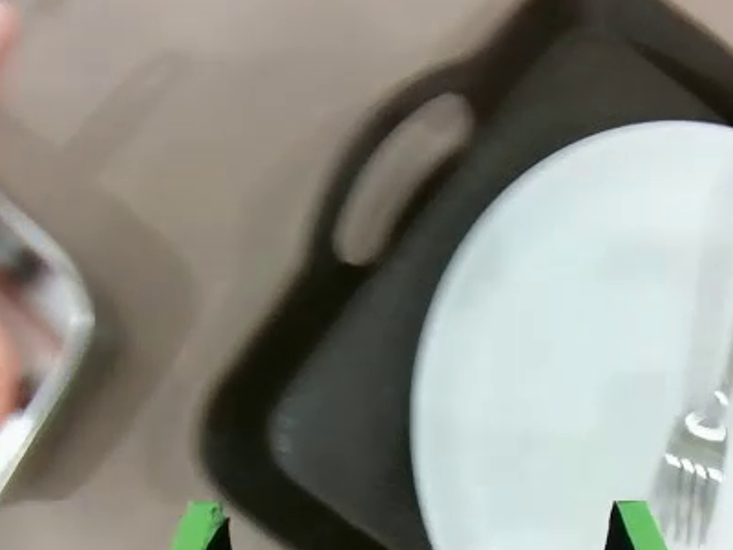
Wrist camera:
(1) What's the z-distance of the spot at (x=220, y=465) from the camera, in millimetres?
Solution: 241
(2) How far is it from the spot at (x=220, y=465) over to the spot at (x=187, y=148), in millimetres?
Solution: 141
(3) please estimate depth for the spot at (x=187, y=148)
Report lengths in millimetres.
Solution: 293
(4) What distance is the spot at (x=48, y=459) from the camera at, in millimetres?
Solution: 266
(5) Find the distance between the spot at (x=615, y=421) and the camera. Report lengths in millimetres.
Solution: 251
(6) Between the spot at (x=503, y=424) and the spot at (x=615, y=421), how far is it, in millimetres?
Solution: 48
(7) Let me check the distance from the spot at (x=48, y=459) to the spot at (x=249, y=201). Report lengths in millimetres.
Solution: 145
